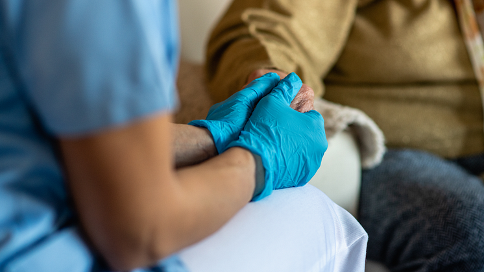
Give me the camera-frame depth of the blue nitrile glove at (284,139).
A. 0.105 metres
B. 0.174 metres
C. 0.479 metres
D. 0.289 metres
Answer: C
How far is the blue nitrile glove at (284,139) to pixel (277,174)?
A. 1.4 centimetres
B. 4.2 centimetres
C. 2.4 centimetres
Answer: B
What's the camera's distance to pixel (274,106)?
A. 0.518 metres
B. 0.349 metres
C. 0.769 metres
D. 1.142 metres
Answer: A
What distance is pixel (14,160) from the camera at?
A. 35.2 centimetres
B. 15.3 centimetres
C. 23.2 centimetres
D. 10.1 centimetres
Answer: A
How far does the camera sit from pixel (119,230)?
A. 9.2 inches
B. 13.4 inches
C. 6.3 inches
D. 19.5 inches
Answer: B
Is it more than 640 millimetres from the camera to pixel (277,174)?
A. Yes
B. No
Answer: B
